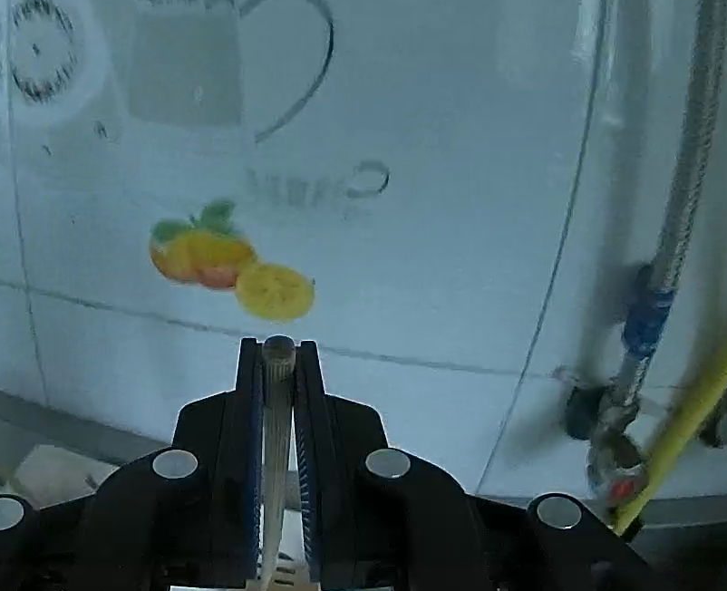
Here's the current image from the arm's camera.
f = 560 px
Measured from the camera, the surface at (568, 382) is 33 cm away.
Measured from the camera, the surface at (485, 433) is 36 cm away.
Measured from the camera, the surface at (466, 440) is 36 cm away.
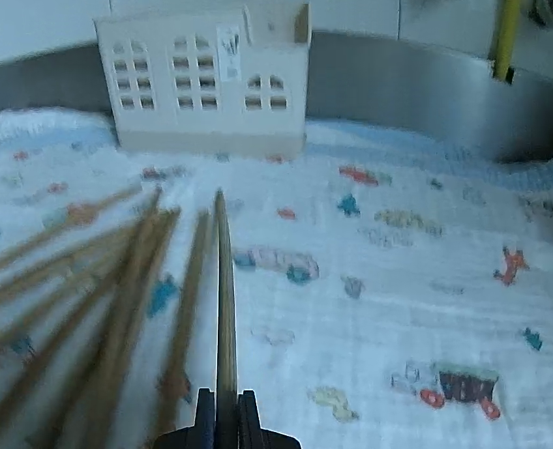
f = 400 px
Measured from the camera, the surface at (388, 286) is 22 cm away.
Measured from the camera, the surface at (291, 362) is 18 cm away.
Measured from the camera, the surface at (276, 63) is 33 cm away.
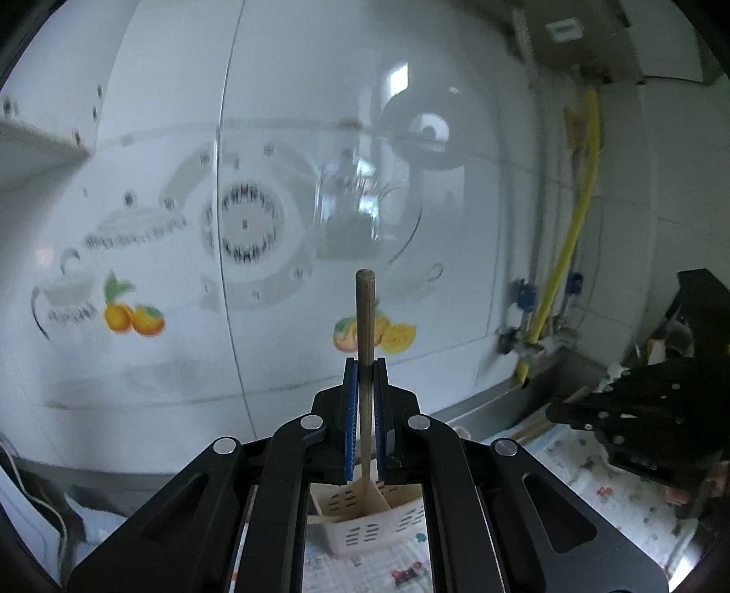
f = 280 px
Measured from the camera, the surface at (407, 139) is 25 cm away.
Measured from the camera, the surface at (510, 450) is 6 cm away.
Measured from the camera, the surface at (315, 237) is 24 cm away.
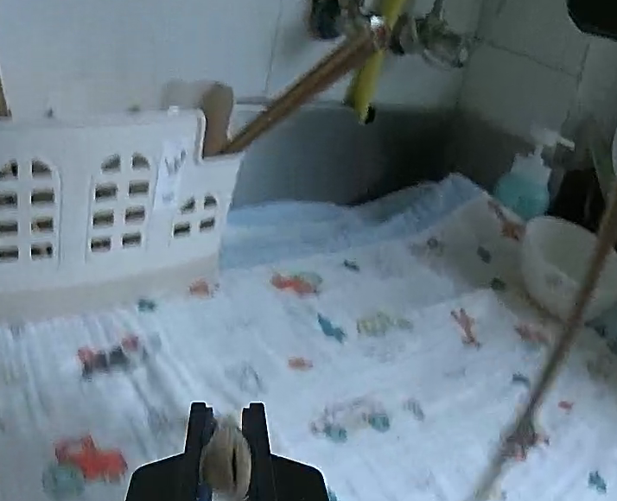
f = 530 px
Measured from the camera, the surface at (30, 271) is 30 cm away.
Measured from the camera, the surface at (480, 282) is 52 cm away.
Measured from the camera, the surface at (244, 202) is 52 cm away.
